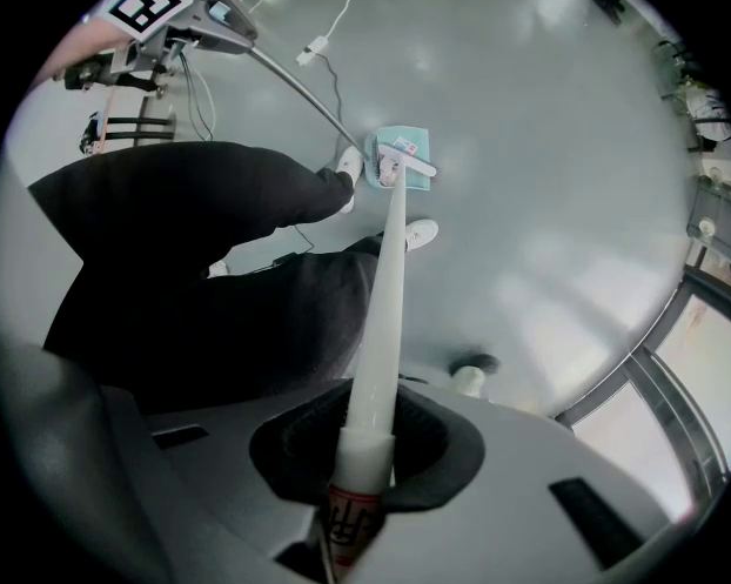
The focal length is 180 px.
The spot at pixel (344, 126) is how far from the camera (centimetres)? No need to be exact. Digits only.
Answer:
61
Please tell me the depth of the spot at pixel (471, 183) as seen from the camera. Use centimetres. No need to be exact. Digits only.
Answer:
56
Distance of the spot at pixel (447, 150) relative to the spot at pixel (517, 362) (centimetres)? No need to be exact. Digits only.
Answer:
113
I need to know: is the spot at pixel (447, 150) nearer the camera than the spot at pixel (517, 362) is? Write 1 for yes and 0 for no.
Answer:
1
I'd like to know the distance between the spot at pixel (482, 256) and the spot at pixel (468, 304). Use centimetres. No need to be exact. Digits only.
Answer:
24
